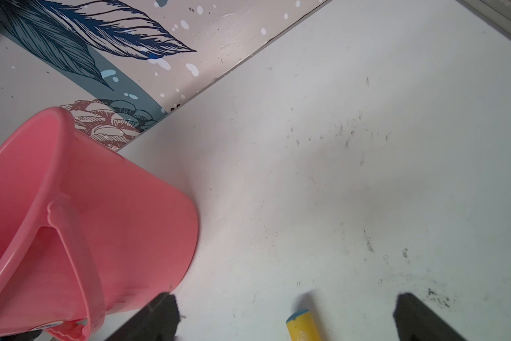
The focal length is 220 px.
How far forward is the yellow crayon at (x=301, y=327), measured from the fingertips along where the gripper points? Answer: 2.4 in
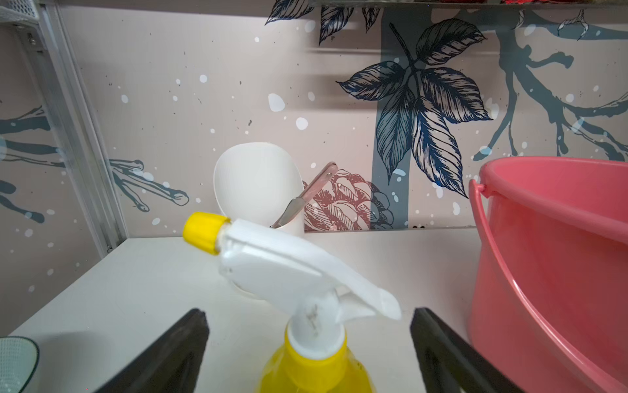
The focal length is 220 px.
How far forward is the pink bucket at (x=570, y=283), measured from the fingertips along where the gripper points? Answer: 1.4 in
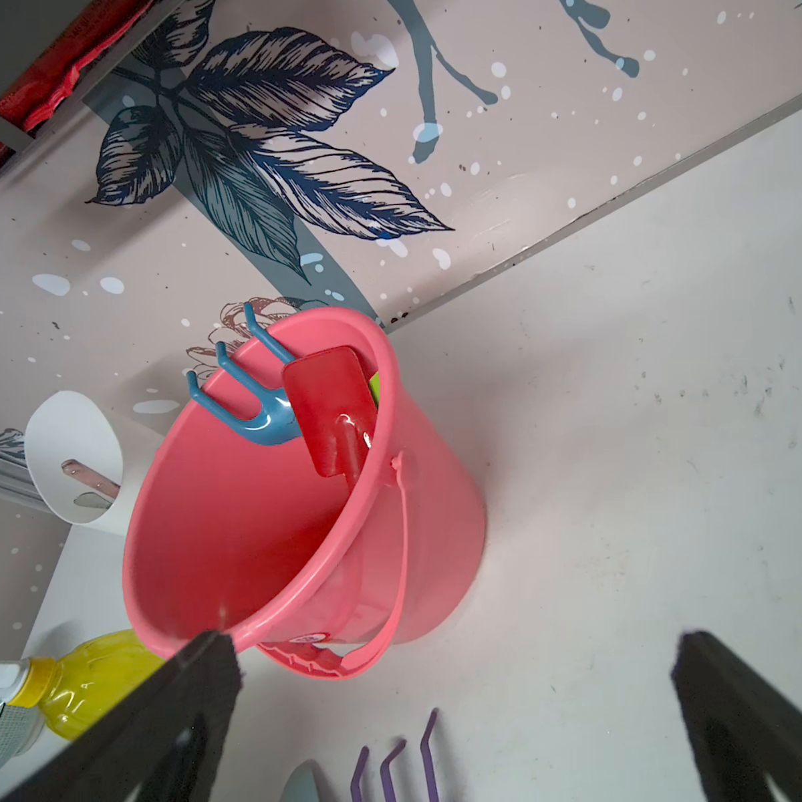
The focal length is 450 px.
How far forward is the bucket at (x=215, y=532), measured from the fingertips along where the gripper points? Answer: 7.8 in
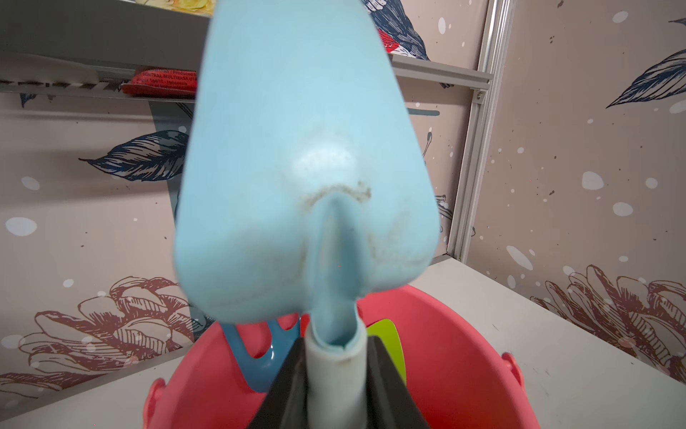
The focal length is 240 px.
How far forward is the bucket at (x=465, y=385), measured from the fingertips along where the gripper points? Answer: 1.5 in
